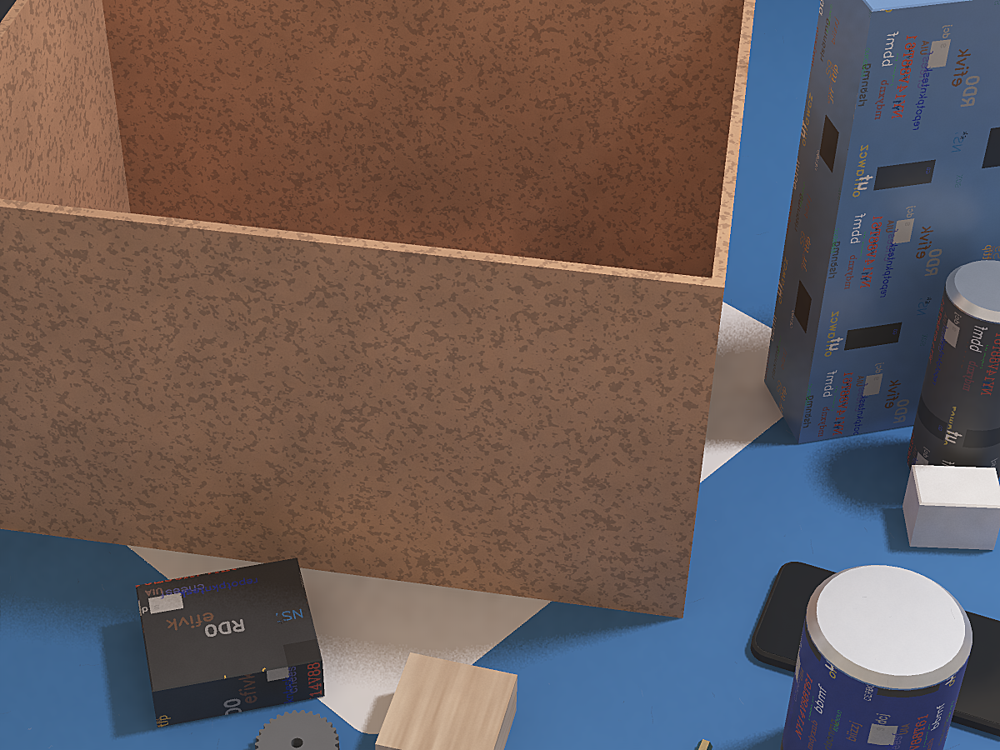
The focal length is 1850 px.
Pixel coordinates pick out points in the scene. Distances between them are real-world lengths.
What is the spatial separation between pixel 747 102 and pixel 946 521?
0.46 m

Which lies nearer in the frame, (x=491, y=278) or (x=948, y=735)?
(x=491, y=278)

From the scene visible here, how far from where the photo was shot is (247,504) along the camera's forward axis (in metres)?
0.97

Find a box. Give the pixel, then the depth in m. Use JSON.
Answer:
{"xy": [229, 642], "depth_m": 0.916}

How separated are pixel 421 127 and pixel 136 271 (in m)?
0.32

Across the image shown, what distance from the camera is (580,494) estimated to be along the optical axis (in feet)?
3.04

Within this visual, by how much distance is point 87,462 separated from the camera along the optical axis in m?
0.97

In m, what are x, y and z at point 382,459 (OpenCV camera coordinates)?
(-0.059, 0.043, 0.933)

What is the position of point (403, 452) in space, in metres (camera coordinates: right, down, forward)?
(-0.048, 0.039, 0.928)

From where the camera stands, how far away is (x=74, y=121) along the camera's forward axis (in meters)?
1.11

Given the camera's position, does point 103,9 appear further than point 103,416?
Yes

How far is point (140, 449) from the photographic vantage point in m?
0.96

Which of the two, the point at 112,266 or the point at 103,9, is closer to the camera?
the point at 112,266

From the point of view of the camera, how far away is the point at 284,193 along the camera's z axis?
120.4cm

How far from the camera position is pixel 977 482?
3.304 feet

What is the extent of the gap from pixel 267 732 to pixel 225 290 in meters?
0.21

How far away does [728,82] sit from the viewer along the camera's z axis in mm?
1099

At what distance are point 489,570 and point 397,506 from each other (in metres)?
0.06
